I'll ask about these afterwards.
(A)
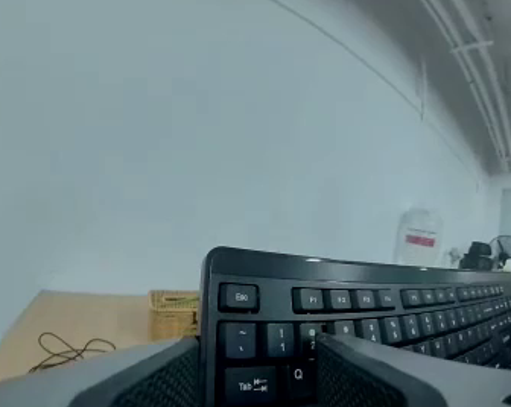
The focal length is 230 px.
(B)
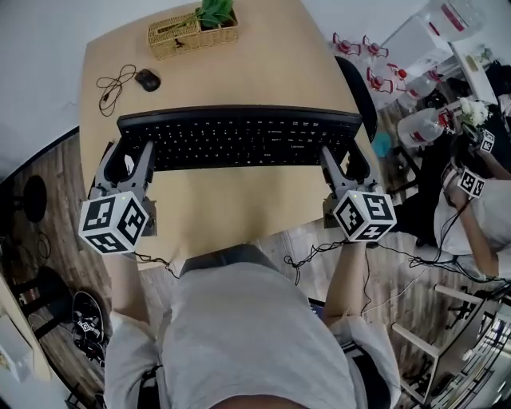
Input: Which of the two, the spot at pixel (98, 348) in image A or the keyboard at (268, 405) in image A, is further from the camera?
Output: I'd go with the spot at pixel (98, 348) in image A.
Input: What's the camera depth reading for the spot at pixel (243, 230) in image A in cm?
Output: Estimated at 88cm.
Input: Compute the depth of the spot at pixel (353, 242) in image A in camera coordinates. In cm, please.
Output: 120cm from the camera.
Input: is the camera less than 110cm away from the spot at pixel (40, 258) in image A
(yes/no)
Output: Yes
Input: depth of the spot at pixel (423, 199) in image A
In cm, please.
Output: Somewhere near 162cm.
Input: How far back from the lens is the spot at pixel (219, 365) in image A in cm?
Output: Around 9cm.
